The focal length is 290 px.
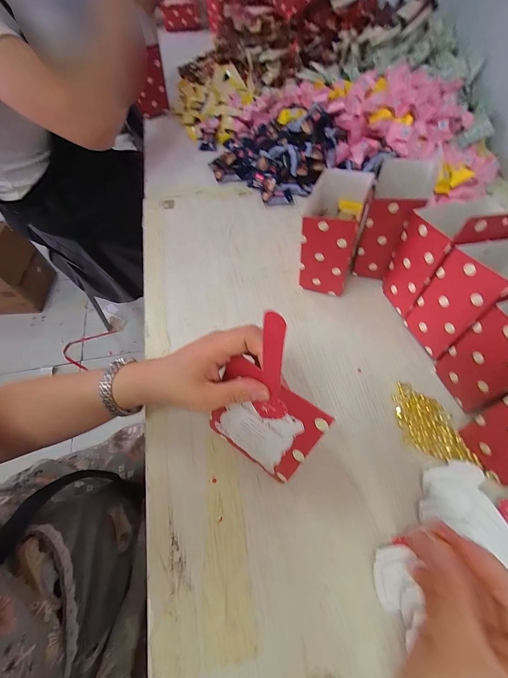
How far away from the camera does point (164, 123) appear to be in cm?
66.2

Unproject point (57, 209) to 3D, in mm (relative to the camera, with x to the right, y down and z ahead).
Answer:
(-439, -290, 641)

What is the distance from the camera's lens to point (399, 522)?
277 millimetres

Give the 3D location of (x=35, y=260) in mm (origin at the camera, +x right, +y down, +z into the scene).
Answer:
(-967, -348, 1270)

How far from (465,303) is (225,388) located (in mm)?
265

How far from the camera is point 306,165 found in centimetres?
49.8

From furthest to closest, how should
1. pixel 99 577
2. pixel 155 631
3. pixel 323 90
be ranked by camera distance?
1. pixel 323 90
2. pixel 99 577
3. pixel 155 631

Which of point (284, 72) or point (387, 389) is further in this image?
point (284, 72)

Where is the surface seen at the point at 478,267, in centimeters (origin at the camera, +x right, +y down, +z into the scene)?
(21.9, -7.0, 27.4)

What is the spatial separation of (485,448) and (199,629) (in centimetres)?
31.0

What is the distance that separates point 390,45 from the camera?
59.7 centimetres

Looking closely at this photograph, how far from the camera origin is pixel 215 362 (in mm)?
226

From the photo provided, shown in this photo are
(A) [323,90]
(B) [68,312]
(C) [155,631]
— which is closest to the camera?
(C) [155,631]

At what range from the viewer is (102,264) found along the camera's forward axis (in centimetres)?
79.6

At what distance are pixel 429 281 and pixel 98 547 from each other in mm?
487

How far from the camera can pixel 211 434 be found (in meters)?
0.312

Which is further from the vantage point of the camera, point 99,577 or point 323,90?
point 323,90

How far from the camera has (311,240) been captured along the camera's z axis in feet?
1.100

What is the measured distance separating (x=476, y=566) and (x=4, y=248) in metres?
1.665

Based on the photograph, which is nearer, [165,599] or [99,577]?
[165,599]

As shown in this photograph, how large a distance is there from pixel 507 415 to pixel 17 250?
1.643 m

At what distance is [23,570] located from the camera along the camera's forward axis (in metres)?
0.285

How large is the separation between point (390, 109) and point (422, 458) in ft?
1.857
